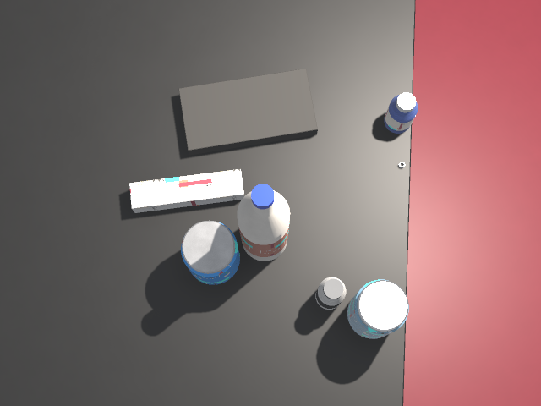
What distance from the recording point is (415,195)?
2.178m

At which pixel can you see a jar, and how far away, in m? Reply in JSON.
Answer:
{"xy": [378, 309], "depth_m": 1.153}

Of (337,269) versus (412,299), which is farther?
(412,299)

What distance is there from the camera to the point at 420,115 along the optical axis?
223.1cm

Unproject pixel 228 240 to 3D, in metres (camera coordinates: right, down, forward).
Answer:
(-0.063, 0.056, 1.195)

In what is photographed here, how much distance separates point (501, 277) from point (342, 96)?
3.204 ft

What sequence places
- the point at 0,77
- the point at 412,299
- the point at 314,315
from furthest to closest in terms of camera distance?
the point at 412,299
the point at 0,77
the point at 314,315

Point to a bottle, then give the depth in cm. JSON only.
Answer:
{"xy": [401, 112], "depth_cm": 128.5}

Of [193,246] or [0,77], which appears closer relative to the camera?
[193,246]

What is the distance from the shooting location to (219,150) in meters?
1.350

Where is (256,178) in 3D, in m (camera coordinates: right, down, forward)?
(-0.023, -0.042, 1.342)

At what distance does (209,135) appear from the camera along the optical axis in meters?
1.328

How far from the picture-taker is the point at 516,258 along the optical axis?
213.9cm

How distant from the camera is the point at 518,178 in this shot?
218.9cm

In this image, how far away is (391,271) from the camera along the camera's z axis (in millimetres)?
1306

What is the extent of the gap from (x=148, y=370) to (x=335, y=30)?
0.662 meters

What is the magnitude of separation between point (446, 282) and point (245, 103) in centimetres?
100.9

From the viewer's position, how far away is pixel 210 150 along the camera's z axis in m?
1.347

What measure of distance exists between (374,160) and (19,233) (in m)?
0.606
